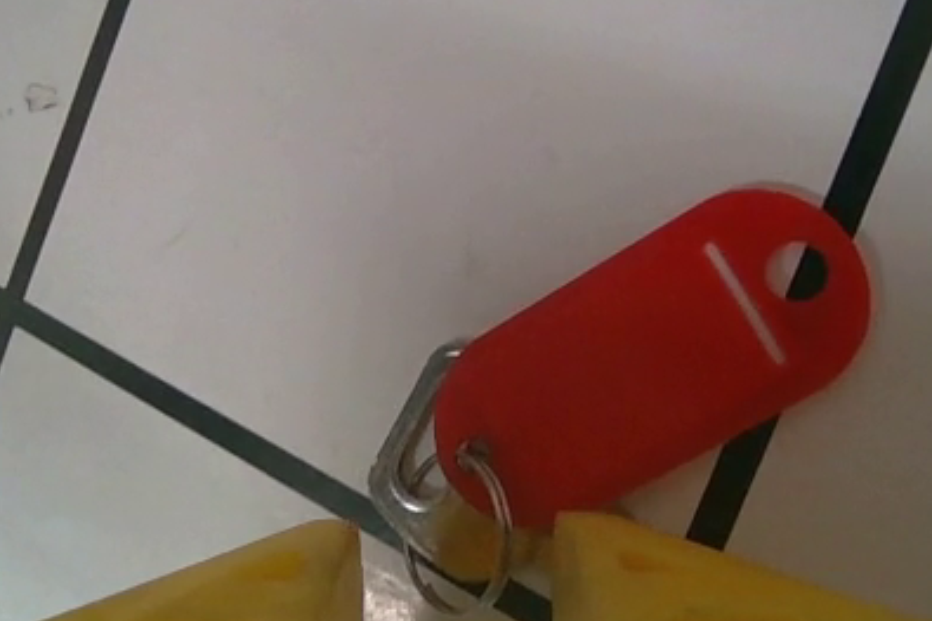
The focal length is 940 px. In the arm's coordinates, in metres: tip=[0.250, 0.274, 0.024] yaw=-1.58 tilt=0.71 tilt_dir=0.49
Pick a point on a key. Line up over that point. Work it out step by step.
Key: pixel (661, 355)
Going straight down, the gripper lands at: (491, 547)
Gap right in the picture ≈ 0.020 m
Gap up in the picture ≈ 0.020 m
Picture right, in the arm's axes = (cos(yaw), sin(yaw)) = (cos(-1.58), sin(-1.58)) = (-0.009, -1.000)
Picture up, in the arm's axes = (-sin(yaw), cos(yaw)) = (1.000, -0.009)
Move = gap right * picture right + gap up * picture up = 0.020 * (-0.009, -1.000) + 0.020 * (1.000, -0.009) = (0.020, -0.020) m
New position = tip + move = (0.250, 0.274) + (0.020, -0.020) = (0.270, 0.254) m
Distance to move = sqrt(0.020^2 + (-0.020)^2) = 0.028 m
Already lined up (within 0.02 m)? 0.028 >= 0.02, so no
